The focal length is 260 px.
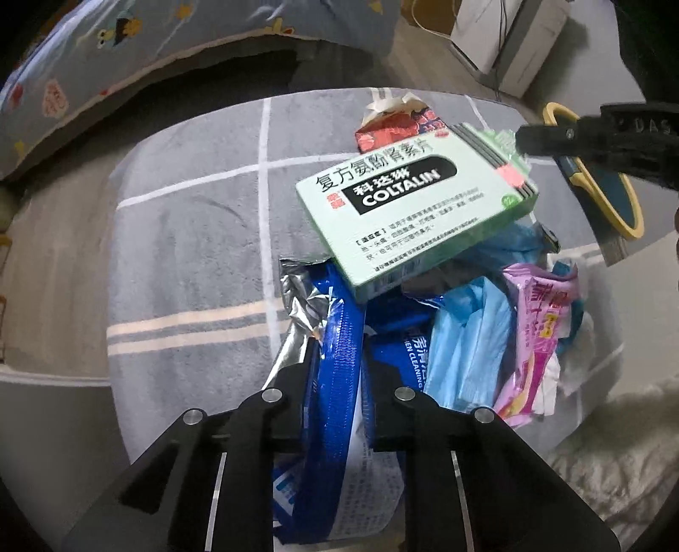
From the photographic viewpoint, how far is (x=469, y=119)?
23.6cm

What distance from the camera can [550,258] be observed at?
0.622 feet

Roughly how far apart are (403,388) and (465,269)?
98 mm

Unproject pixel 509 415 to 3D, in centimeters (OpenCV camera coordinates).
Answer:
(11.5, 9.2, 13.2)

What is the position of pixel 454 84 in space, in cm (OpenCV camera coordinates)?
(38.7, -66.4, 63.9)

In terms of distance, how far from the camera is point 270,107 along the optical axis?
0.218 metres

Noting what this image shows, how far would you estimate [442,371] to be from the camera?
0.415 ft

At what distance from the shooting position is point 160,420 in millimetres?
132

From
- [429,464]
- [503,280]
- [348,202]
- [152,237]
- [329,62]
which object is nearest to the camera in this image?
[429,464]

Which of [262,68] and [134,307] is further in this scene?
[262,68]

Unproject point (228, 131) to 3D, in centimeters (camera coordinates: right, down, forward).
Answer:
(-10.8, -14.4, 20.7)

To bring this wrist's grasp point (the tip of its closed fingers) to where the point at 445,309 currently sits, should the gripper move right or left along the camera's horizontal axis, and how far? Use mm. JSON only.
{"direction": "right", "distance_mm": 59}

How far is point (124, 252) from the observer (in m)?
0.165

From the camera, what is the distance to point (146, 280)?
16.1cm

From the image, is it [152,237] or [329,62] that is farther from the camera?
[329,62]

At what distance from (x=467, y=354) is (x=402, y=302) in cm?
4.8

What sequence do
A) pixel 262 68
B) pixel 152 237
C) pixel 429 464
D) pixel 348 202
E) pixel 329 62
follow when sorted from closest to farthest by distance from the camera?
1. pixel 429 464
2. pixel 348 202
3. pixel 152 237
4. pixel 329 62
5. pixel 262 68

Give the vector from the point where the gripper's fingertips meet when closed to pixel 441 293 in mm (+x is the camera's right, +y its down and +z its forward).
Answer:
(57, -28, 7)

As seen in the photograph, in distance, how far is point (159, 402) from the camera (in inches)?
5.34

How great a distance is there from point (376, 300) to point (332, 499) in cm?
9.4

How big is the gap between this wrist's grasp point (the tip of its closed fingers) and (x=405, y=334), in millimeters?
36

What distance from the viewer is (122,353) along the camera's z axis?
142mm

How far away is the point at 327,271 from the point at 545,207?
25.0 centimetres

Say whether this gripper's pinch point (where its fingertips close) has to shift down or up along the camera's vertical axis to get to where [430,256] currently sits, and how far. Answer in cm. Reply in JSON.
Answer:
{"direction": "up", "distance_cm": 4.5}

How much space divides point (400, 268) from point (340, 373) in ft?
0.158

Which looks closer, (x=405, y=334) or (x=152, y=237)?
(x=405, y=334)
